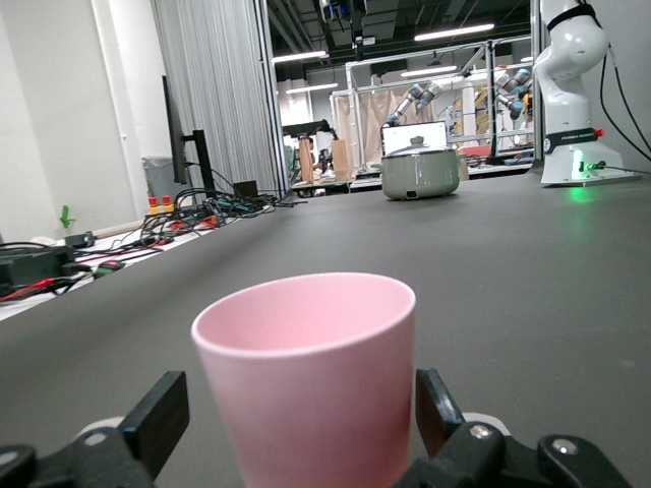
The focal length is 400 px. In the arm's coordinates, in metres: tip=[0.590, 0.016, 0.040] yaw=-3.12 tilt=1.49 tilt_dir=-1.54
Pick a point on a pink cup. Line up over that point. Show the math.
Pink cup: at (306, 355)
Going straight down, the gripper lands at: (316, 471)
Gap right in the image ≈ 0.011 m, after correcting for the viewing angle (in raw pixels, the point is left of the landing spot)
Gap up in the image ≈ -0.054 m, after correcting for the viewing angle (in raw pixels, the point is above the landing spot)
Image right, in the arm's axes = (cos(yaw), sin(yaw)) = (cos(-3.12), sin(-3.12)) = (-1.000, -0.022)
Image up, in the arm's axes = (-sin(yaw), cos(yaw)) = (0.022, -1.000)
Move = gap right * image right + gap up * image up = 0.011 * (-1.000, -0.022) + (-0.054) * (0.022, -1.000) = (-0.012, 0.054) m
New position = tip + move = (0.590, 0.016) + (-0.012, 0.054) = (0.578, 0.070) m
Distance to move = sqrt((-0.012)^2 + 0.054^2) = 0.055 m
Lined up already (within 0.02 m)? 0.055 >= 0.02, so no
